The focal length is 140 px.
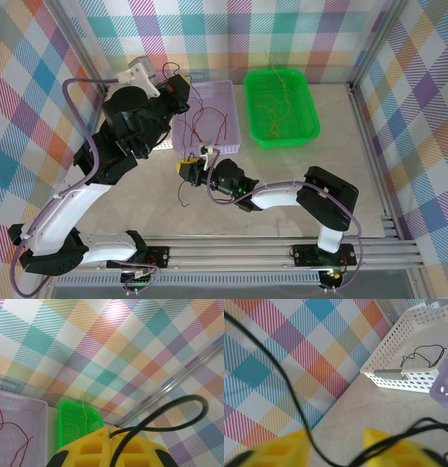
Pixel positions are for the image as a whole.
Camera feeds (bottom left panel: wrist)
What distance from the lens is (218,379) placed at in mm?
691

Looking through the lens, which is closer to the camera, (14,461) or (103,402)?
(14,461)

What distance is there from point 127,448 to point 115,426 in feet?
3.263

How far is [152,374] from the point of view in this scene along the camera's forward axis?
2.558 feet

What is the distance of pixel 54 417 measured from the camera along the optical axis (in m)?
0.701

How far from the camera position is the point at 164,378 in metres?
0.827

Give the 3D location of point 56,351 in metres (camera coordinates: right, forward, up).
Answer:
(-0.221, 0.562, 0.133)

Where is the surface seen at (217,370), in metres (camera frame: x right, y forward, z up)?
(0.561, 0.707, 0.069)

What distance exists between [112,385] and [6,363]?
19.34 inches

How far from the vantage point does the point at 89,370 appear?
662 mm

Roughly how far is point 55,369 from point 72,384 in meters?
0.117

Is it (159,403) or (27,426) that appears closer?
(27,426)

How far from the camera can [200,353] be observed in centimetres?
75.8

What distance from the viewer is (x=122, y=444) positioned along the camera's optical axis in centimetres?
6.0

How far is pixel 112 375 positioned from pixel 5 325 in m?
0.472

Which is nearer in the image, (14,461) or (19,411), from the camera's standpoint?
(14,461)

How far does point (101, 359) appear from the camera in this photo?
640mm
